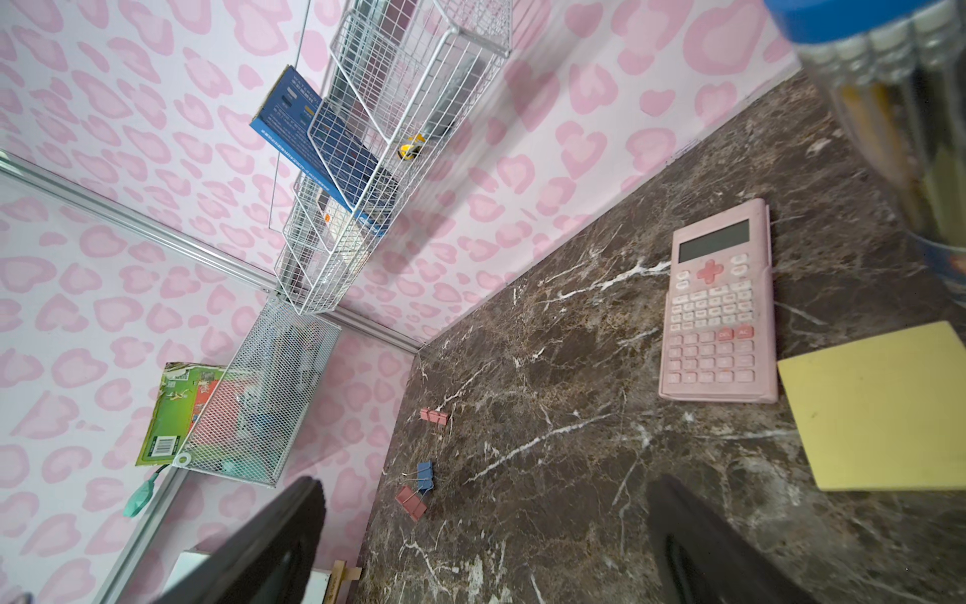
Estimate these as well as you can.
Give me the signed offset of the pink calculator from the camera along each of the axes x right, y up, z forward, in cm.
19.6, -0.5, 27.5
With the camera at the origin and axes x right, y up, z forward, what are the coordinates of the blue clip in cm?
-10.0, -28.2, 61.6
